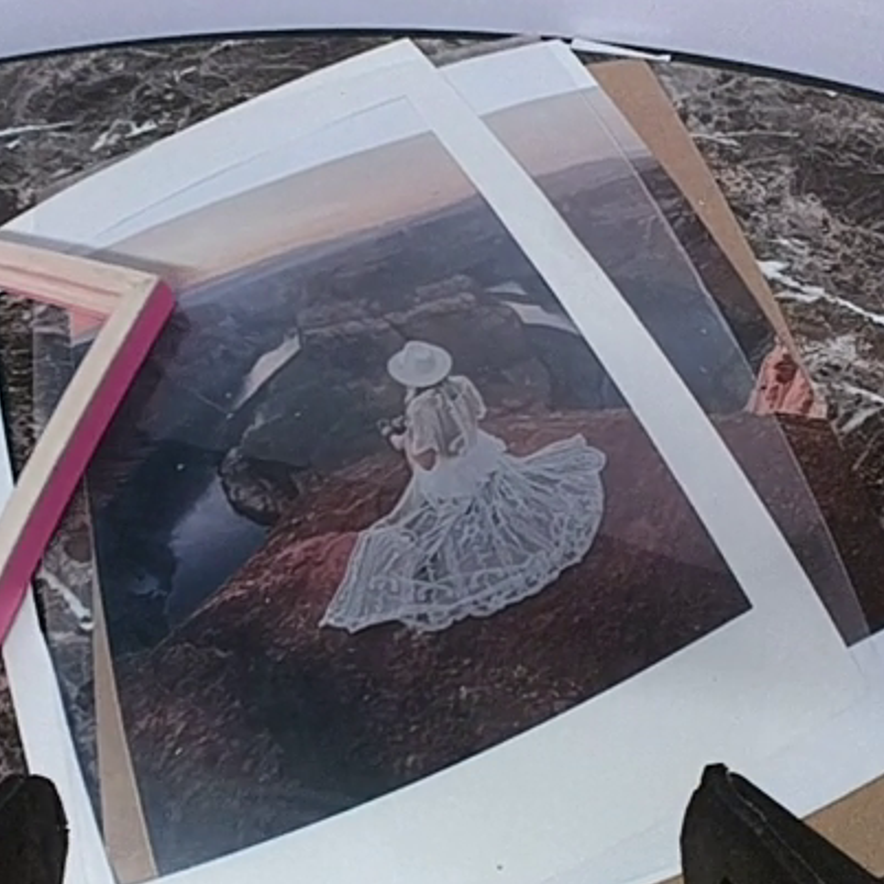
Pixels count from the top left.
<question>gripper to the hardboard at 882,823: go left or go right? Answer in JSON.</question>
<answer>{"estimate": "right"}</answer>
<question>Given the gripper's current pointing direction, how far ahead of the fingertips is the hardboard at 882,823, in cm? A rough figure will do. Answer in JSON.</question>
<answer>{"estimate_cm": 6}</answer>
